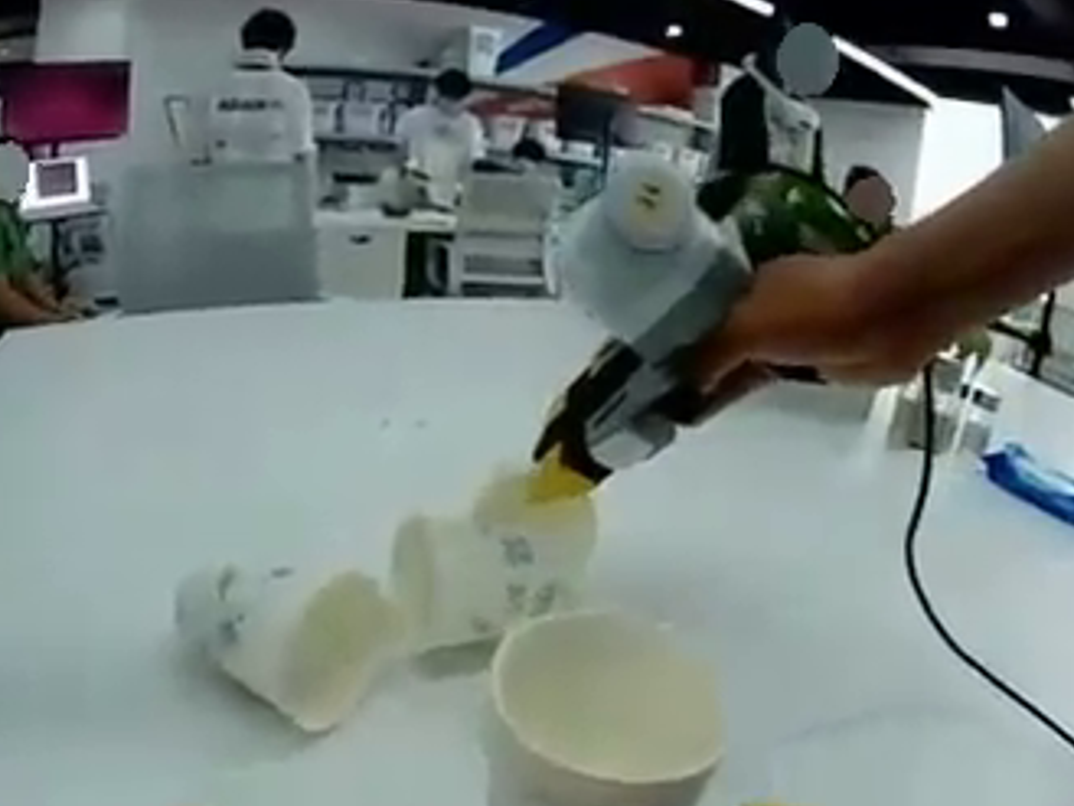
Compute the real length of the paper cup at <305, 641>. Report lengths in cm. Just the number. 8.7
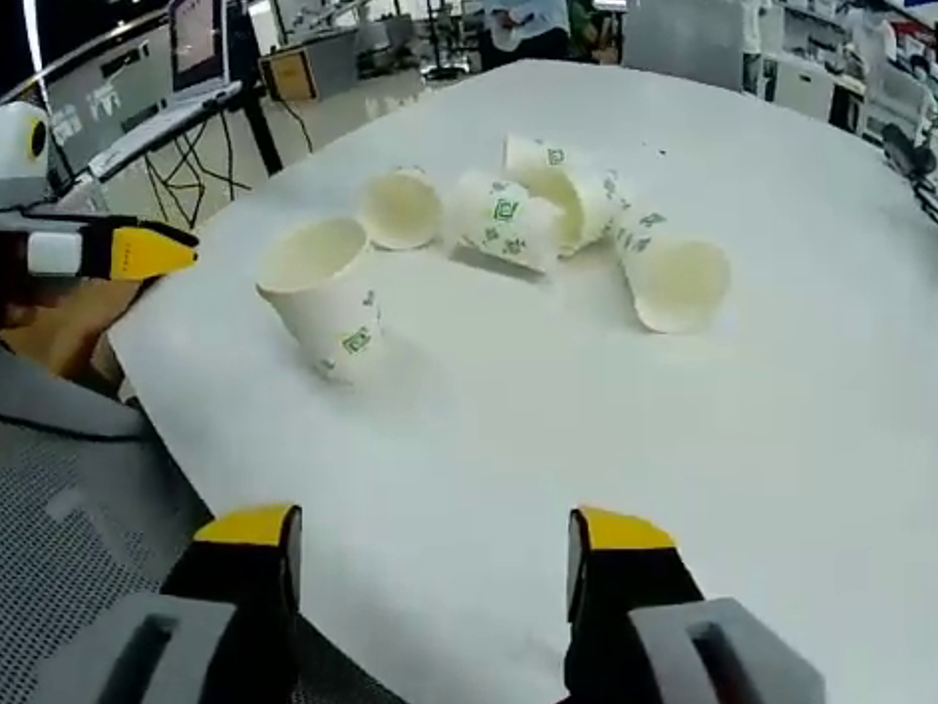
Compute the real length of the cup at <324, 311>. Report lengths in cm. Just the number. 10.1
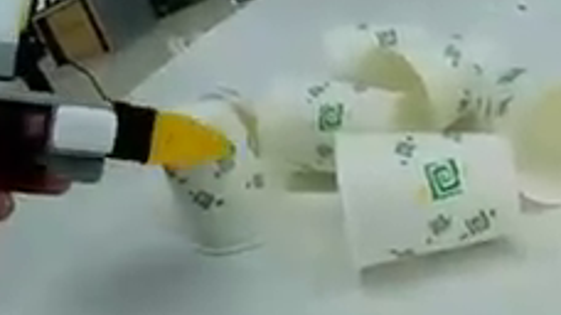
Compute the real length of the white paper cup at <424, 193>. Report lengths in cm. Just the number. 8.3
